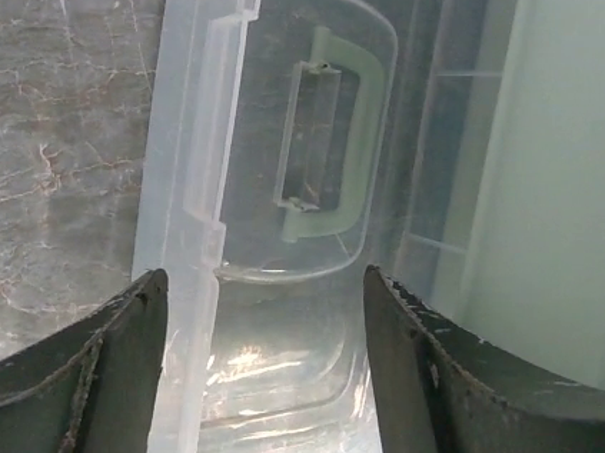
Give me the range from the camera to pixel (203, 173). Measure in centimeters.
29.5
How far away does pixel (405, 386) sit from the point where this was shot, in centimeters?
10.6
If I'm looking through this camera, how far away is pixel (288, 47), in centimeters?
30.9
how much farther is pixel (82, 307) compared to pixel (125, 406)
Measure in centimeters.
16.4
